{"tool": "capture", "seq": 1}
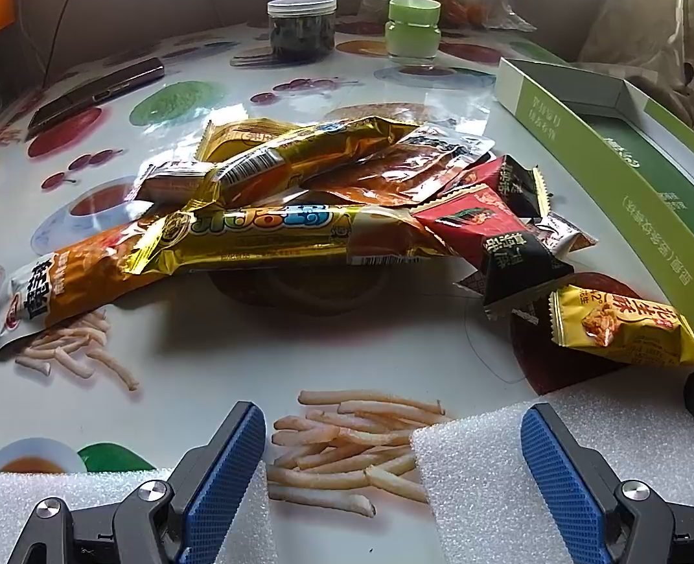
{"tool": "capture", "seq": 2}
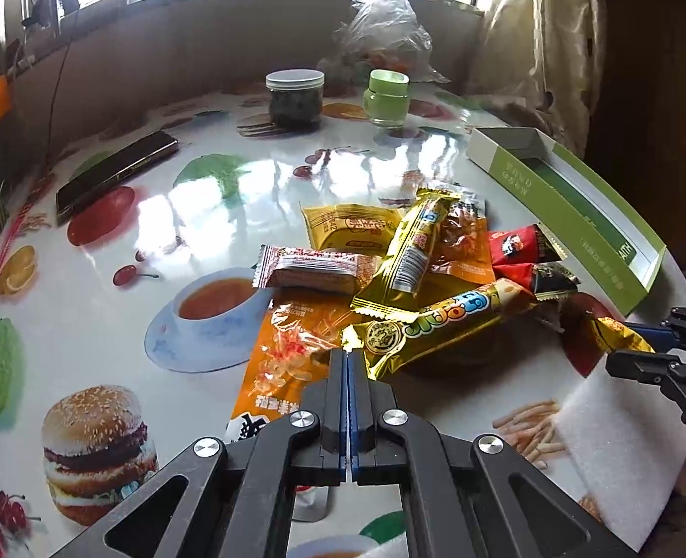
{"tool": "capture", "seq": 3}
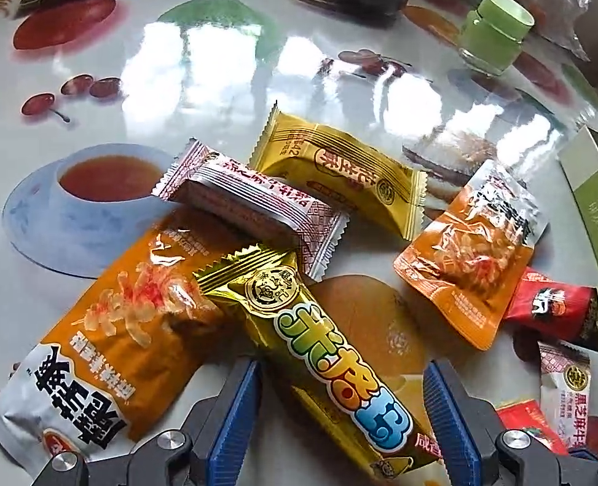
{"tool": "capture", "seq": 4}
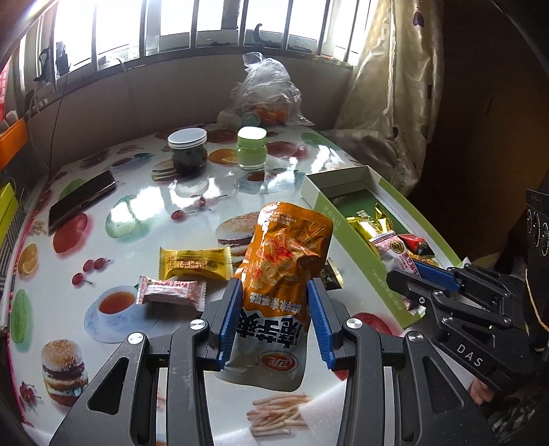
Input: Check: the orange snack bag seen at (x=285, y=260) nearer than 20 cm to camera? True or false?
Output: True.
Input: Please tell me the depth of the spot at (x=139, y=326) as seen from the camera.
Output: ~16.5 cm.
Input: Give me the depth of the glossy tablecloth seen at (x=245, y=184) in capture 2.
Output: ~24.6 cm.
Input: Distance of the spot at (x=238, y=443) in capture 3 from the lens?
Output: ~8.7 cm.
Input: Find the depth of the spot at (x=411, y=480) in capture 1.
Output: ~10.7 cm.
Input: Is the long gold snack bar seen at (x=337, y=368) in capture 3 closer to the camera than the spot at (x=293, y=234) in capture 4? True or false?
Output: True.
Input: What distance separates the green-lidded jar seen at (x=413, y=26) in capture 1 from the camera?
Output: ~31.5 cm.
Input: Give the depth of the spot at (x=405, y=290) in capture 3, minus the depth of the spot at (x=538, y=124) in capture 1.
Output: -8.4 cm.
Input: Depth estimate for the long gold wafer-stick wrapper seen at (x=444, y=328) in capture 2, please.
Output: ~14.6 cm.
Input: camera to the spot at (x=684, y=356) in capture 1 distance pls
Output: ~10.9 cm.
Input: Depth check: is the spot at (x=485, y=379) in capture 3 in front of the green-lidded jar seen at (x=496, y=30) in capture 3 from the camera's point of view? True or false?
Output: True.
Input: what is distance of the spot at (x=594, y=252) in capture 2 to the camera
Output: ~19.9 cm.
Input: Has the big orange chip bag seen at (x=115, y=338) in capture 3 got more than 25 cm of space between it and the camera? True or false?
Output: False.
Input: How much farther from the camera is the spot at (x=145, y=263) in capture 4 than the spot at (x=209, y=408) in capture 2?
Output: 8.2 cm.
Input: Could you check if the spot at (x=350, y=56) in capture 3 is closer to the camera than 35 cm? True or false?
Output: True.
